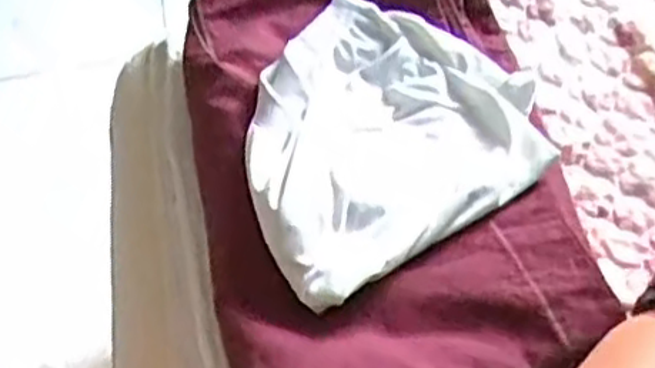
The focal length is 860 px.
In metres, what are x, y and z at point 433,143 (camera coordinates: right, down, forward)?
(0.061, -0.024, 0.500)

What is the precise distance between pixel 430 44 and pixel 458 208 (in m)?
0.128

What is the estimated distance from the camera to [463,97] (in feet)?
1.700

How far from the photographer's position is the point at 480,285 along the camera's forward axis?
1.441 feet

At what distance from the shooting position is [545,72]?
0.577m

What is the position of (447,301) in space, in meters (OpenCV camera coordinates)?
(0.061, 0.060, 0.437)

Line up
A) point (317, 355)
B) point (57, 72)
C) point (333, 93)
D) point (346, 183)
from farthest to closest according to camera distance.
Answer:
point (57, 72) > point (333, 93) > point (346, 183) > point (317, 355)

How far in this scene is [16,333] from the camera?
3.066ft

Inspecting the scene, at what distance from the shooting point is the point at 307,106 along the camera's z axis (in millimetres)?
496

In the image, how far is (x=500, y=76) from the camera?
521mm

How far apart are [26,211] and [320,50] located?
608 mm

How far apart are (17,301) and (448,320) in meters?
0.664

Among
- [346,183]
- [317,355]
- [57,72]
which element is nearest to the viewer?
[317,355]

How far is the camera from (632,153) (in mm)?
542

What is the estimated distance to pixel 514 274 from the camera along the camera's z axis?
0.439 metres

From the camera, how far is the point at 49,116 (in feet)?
3.663

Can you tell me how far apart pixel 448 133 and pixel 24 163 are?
2.368 ft

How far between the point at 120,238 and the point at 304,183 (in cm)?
20.8

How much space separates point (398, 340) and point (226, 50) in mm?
220

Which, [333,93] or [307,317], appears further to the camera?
[333,93]

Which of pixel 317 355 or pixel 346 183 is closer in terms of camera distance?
pixel 317 355

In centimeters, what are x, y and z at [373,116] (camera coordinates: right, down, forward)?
(2.7, -4.0, 51.4)

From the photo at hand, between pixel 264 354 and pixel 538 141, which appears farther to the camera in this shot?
pixel 538 141
